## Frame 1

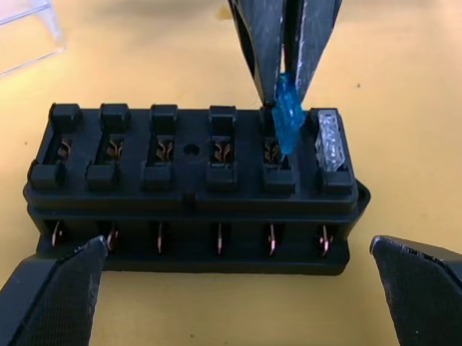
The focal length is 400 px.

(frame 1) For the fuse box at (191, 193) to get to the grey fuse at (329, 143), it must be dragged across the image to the right.
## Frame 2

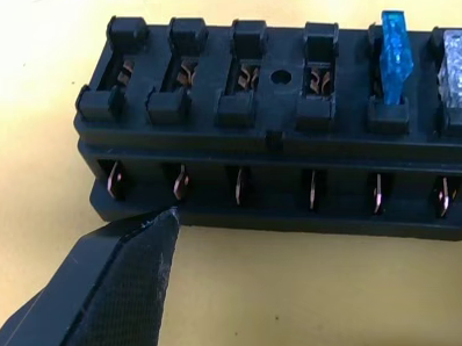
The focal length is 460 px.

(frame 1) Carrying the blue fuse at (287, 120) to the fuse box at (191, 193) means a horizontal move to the left in the frame.
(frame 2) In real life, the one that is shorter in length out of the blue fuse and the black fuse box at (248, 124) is the blue fuse.
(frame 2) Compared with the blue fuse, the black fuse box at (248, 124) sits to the left in the photo.
